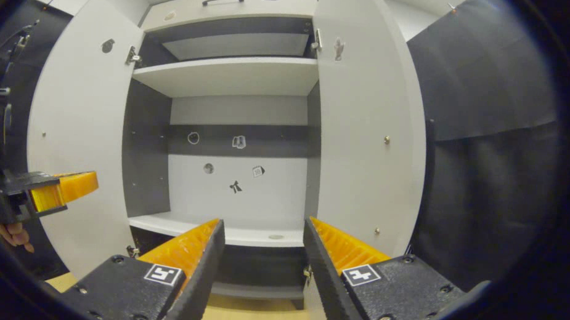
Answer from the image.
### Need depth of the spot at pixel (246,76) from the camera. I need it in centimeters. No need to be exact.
About 44 cm.

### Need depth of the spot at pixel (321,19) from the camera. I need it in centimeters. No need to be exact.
About 29 cm.

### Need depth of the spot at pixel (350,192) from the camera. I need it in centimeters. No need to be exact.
About 24 cm.

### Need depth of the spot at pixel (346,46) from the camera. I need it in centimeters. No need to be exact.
About 22 cm.

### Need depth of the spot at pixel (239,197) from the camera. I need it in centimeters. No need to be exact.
About 63 cm.

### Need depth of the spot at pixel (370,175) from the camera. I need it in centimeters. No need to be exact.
About 19 cm.

